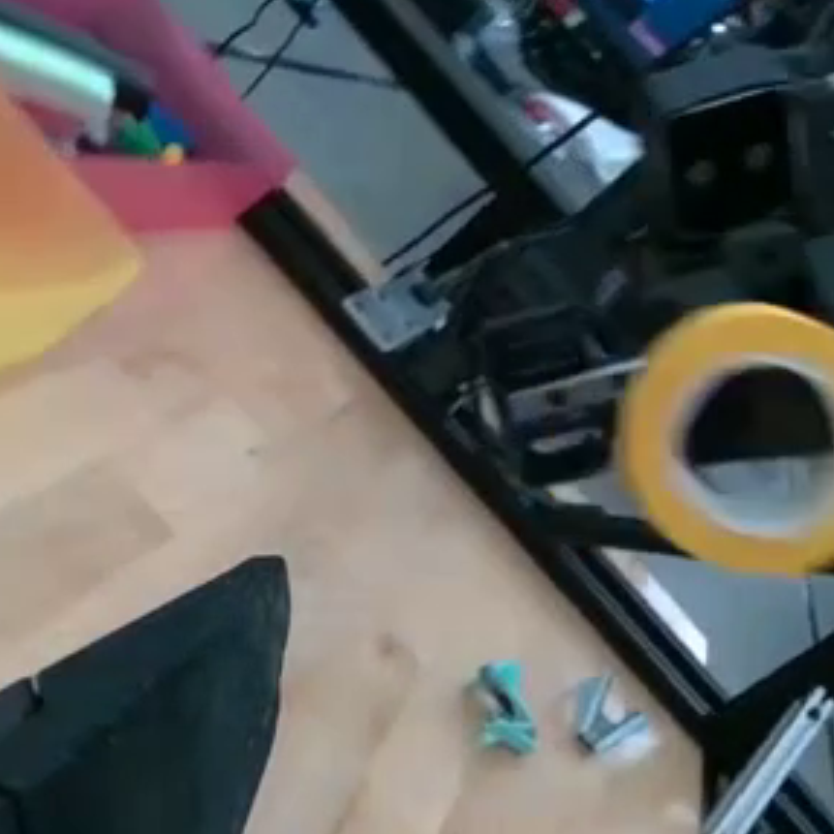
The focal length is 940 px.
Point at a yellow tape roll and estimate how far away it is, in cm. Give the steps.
Pixel: (730, 338)
Endpoints: (747, 571), (768, 307)
Apparent size = sqrt((768 - 747)^2 + (571 - 307)^2) = 265 px
Actual size: about 5.8 cm
Distance = focal length * actual size / apparent size = 940 * 5.8 / 265 = 20.6 cm
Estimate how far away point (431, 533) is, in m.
0.616
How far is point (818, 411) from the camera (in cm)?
21.5
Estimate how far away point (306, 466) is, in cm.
55.3
